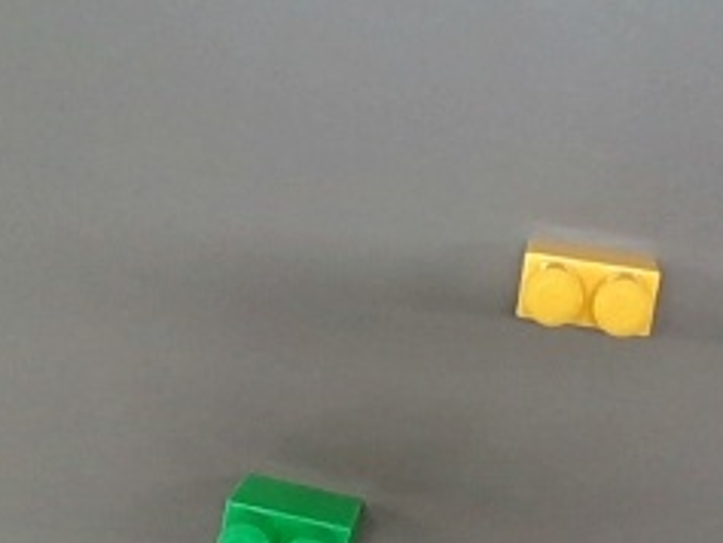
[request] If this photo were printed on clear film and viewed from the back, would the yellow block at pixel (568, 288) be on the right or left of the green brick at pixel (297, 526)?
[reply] left
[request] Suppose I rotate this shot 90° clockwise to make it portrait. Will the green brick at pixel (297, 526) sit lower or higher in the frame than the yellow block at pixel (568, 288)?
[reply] higher
